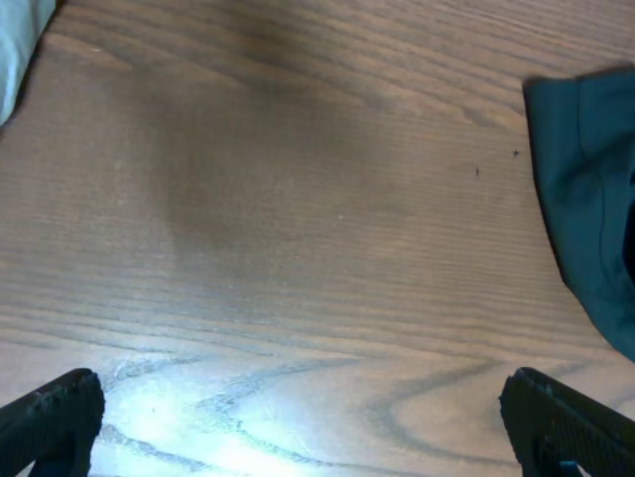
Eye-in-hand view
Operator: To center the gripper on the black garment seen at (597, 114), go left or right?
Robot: Right
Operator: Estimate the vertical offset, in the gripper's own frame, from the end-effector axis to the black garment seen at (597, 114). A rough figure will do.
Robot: 1 cm up
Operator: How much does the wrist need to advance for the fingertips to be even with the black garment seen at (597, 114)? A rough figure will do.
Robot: Around 29 cm
